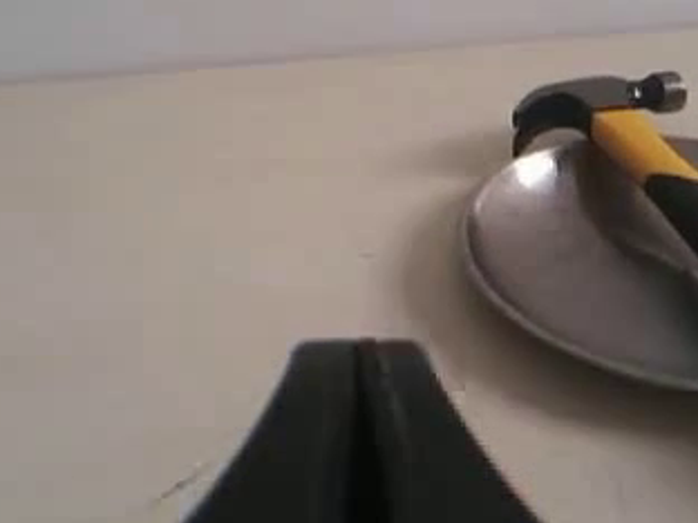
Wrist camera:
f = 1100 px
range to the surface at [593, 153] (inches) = 22.0
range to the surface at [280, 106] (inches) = 26.4
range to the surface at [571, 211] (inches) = 21.0
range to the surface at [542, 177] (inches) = 21.6
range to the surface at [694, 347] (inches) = 17.8
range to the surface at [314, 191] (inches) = 22.7
